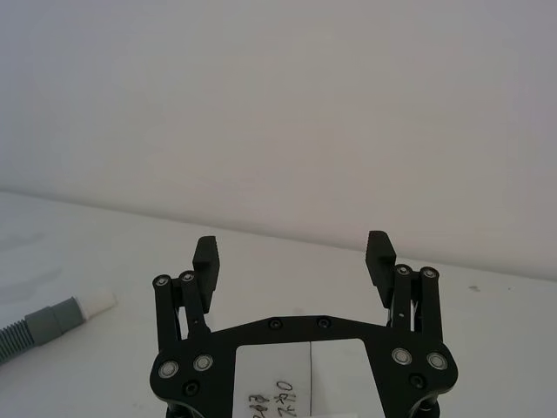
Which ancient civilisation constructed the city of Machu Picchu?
The Inca civilisation
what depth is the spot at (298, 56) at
31.0 cm
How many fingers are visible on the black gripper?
Two fingers are visible on the black gripper.
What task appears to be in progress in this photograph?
No definite task is evident, as the gripper is open and holds nothing, although a grey ribbed hose lies nearby.
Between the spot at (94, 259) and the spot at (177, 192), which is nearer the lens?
the spot at (94, 259)
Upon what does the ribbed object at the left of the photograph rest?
The ribbed object rests on a white surface.
